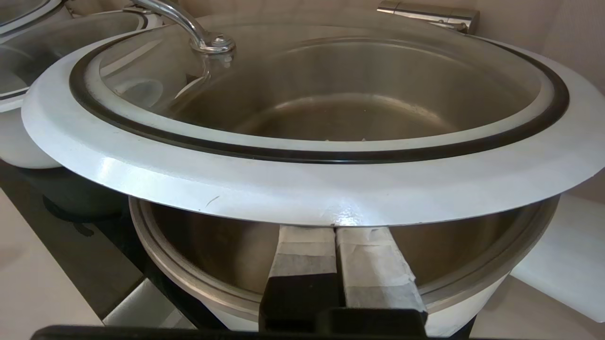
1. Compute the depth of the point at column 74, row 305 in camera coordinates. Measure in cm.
28.3cm.
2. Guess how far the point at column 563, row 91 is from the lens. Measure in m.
0.144m.
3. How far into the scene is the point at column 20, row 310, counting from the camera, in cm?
28.6cm.
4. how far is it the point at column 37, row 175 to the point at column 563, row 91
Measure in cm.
59.3cm.
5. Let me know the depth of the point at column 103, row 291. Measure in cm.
28.9cm.
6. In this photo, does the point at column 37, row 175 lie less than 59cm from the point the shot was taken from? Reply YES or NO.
YES.
